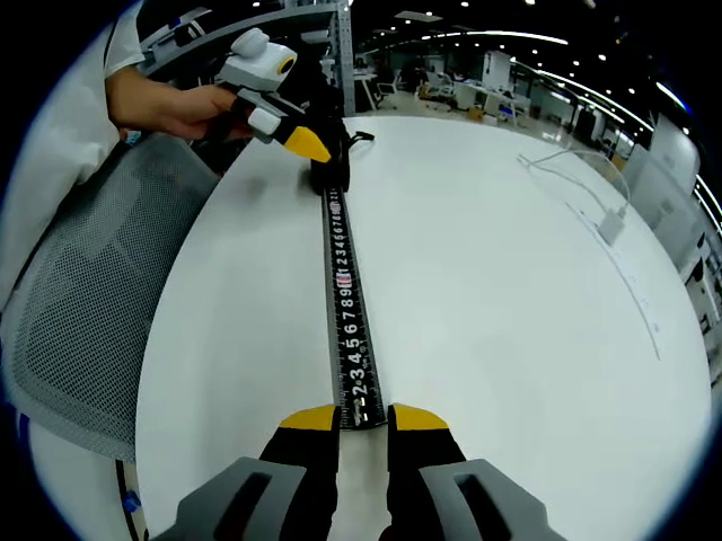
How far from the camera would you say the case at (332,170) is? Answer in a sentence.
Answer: The distance from the camera to the case at (332,170) is 9.8 inches.
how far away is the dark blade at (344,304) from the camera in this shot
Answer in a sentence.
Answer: The dark blade at (344,304) is at a depth of 6.5 inches.
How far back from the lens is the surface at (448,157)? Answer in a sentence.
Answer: The camera is separated from the surface at (448,157) by 12.1 inches.
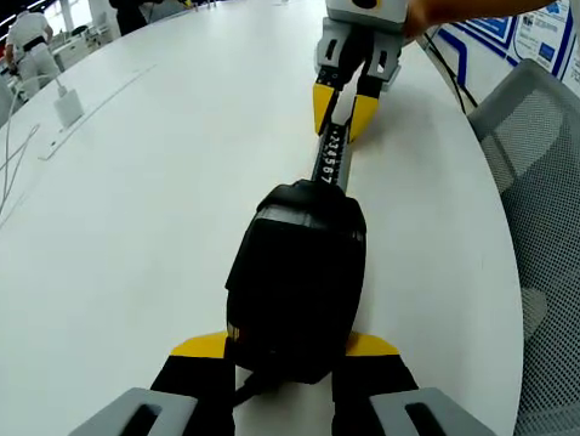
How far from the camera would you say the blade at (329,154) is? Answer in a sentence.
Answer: The distance from the camera to the blade at (329,154) is 8.5 inches.
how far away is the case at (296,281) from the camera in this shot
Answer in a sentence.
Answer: The case at (296,281) is at a depth of 2.9 inches.
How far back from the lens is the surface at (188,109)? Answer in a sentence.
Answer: The camera is separated from the surface at (188,109) by 11.2 inches.
